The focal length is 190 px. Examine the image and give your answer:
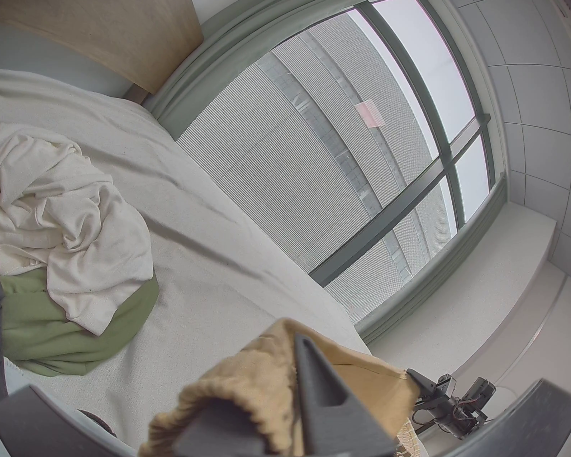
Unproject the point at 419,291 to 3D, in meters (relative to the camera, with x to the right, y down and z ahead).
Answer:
(1.308, 0.600, 1.513)

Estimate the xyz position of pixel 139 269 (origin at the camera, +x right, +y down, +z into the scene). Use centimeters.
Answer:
(-17.3, 4.7, 18.1)

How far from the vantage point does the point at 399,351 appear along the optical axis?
1.436 metres

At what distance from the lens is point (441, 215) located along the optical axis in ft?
4.767

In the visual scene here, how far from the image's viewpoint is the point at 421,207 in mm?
1353

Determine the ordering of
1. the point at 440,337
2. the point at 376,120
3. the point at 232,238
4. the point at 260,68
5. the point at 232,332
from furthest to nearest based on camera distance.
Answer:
the point at 440,337
the point at 376,120
the point at 260,68
the point at 232,238
the point at 232,332

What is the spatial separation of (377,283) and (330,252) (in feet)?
1.819

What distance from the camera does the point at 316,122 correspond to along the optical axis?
1.058m

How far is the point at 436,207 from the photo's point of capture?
1404mm

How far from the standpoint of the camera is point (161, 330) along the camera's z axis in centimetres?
17.6

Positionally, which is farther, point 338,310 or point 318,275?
point 318,275

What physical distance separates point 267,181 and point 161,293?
97.6 centimetres

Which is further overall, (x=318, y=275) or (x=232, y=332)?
(x=318, y=275)

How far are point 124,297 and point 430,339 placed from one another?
219.6cm

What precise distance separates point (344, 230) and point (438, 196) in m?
0.976

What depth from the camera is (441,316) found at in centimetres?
138.6

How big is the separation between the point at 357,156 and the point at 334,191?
0.299 m

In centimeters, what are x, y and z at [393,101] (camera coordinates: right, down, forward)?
(78.6, -93.4, 110.1)

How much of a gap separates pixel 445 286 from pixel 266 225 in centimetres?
195.4

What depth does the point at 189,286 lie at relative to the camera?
0.272m

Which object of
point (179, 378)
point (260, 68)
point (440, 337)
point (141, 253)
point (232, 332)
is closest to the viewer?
point (179, 378)

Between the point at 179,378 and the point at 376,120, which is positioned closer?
the point at 179,378

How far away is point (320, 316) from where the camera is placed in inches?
29.25
